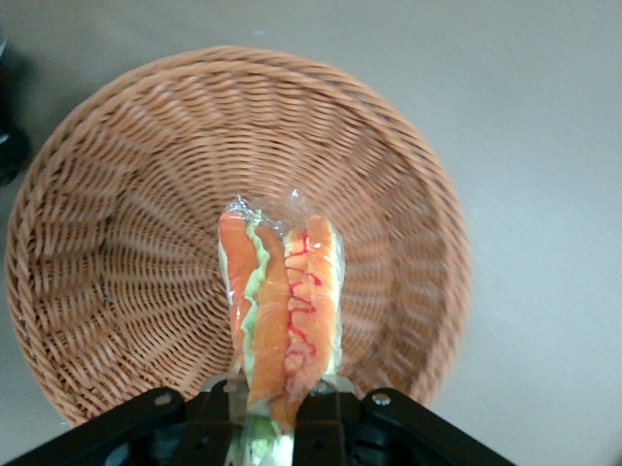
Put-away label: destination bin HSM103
Camera-to-spot near (281, 301) range?
12.2 cm
depth of pixel (168, 178)
26.7 cm
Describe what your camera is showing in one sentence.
A black gripper is at a clear-wrapped bread item with green filling and a red squiggle, above a round woven basket on a pale grey surface.
What's the 3D distance pixel (585, 343) to the spot near (281, 301)?
31.2 cm
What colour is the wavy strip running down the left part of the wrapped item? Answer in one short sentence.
The wavy strip is light green.
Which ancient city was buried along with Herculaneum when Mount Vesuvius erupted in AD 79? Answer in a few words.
Pompeii
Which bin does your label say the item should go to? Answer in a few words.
Bin HSM103
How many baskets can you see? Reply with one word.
One
From this vantage point, how far off is pixel (438, 277)?
24.5 cm
